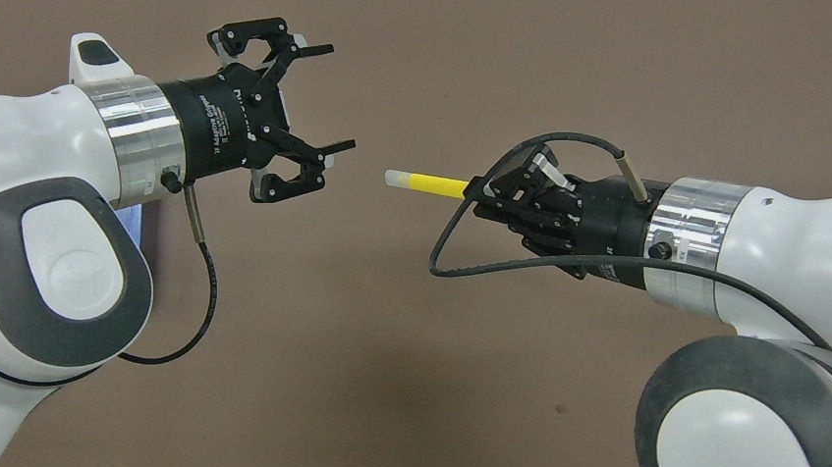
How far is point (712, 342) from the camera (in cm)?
33.0
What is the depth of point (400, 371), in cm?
85.4
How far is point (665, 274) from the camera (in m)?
0.42
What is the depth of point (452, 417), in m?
0.85
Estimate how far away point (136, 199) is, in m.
0.46
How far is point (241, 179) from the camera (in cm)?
88.8
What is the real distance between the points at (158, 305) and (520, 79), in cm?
55.8
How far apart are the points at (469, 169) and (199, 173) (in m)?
0.45
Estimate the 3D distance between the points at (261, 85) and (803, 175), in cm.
71.9
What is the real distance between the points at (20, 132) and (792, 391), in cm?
43.6
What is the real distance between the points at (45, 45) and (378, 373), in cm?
62.8
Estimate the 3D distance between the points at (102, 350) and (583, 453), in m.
0.62
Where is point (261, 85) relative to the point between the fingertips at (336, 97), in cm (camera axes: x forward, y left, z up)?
-7.7, 4.7, -0.5
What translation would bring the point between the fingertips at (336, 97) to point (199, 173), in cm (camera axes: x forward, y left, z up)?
-11.4, 8.3, -7.7
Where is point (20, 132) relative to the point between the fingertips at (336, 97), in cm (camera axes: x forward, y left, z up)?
-21.4, 15.3, -6.0
